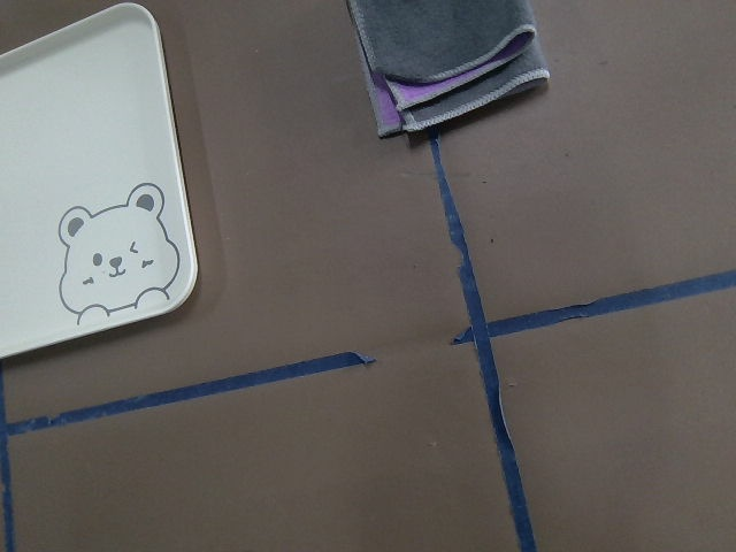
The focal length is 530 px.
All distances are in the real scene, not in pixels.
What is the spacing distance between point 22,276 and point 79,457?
0.526ft

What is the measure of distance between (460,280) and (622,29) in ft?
0.650

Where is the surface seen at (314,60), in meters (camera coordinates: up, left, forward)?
(0.164, 0.042, 0.407)

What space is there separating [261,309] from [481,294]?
0.159 m

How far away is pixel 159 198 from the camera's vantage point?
0.424 meters

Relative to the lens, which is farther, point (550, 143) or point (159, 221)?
point (159, 221)

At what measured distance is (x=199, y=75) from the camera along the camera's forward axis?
0.433 m

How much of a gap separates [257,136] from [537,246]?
225 millimetres

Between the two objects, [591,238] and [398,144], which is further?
[398,144]

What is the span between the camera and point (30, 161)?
1.527ft

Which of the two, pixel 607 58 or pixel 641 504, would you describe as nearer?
pixel 641 504

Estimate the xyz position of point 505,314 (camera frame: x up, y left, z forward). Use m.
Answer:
(-0.026, -0.089, 0.347)

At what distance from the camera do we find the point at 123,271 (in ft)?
1.389

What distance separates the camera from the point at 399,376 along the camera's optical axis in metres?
0.360

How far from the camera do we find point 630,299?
33.0 centimetres

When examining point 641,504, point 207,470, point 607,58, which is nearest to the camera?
point 641,504

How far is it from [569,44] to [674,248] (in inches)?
6.04

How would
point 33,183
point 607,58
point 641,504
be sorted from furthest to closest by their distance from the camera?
point 33,183
point 607,58
point 641,504

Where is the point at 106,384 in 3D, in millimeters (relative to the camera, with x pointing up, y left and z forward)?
(-87, 206, 416)

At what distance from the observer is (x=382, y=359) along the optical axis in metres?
0.364

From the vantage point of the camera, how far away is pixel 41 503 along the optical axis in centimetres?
41.7

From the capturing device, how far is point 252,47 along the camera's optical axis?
423mm

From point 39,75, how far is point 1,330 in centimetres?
22.9
